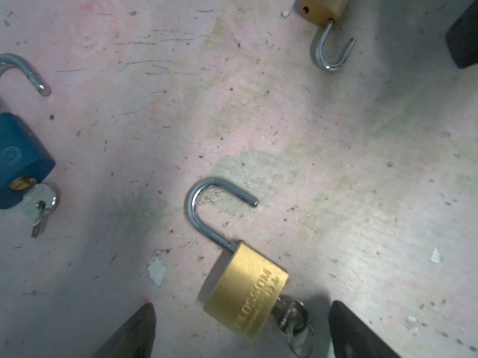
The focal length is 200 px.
### Would the fingers be to the right of the shackle near (192, 206) in this picture?
Yes.

### Reply with right or left: which side of the blue padlock near (5, 161) is the key near (290, 316) on in the image?
Right.

### Measured from the key near (290, 316), is the blue padlock near (5, 161) up or down in the camera frame?
Up.

### Please state whether the brass padlock near (245, 291) is down or up from the shackle near (192, 206) in the image frame.
Down.

### Someone wants to drag the brass padlock near (245, 291) to the blue padlock near (5, 161). Do they drag it right or left in the picture?
Left.

